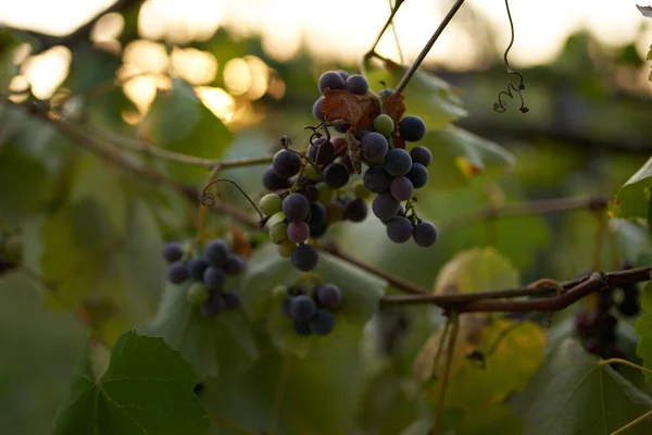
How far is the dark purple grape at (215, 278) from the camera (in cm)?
62.1
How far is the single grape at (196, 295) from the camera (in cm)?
62.5
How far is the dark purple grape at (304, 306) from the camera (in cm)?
58.3
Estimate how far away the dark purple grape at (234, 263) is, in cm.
64.0
